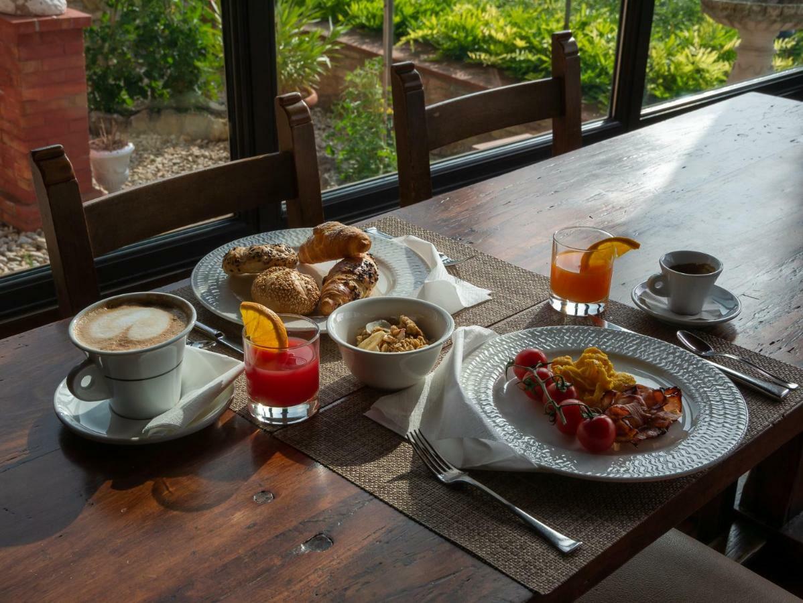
Q1. What's the camera depth reading for the silver knife at column 726, row 369, in cm? No need to be exact. Tell me briefly.
A1. The depth is 132 centimeters.

Q2. Please estimate how far the white textured plate at column 633, row 357 lies from the silver knife at column 726, row 369. (in cm) No need to be exact. Tell me briefly.
A2. It comes to 9 centimeters.

Q3. what's the real distance the white saucer at column 120, row 425 to the white cloth napkin at column 450, row 412
(in cm) No need to be exact. Tell me briefly.
A3. approx 30 centimeters

Q4. Does the white textured plate at column 633, row 357 lie beyond 200 centimeters of the camera? (yes/no)
A4. No

Q5. how far between pixel column 424, row 356 and the fork at column 463, row 478
(in cm) No need to be exact. Tell me briefly.
A5. Somewhere around 15 centimeters.

